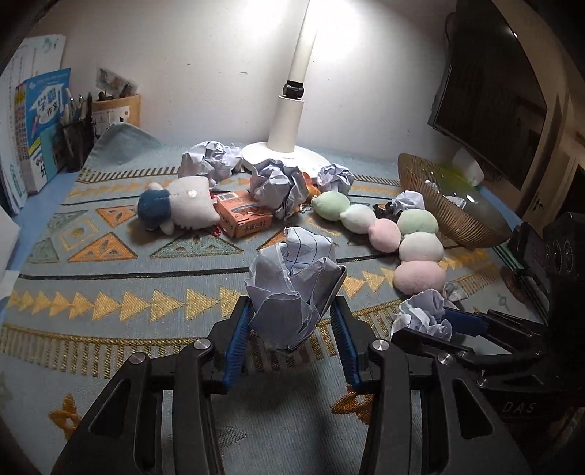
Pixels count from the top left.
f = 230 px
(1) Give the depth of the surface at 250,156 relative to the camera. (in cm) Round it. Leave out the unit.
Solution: 33
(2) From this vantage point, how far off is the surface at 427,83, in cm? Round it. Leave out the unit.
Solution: 39
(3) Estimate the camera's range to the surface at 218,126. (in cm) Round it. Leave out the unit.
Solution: 37
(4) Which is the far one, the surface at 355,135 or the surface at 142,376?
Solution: surface at 355,135
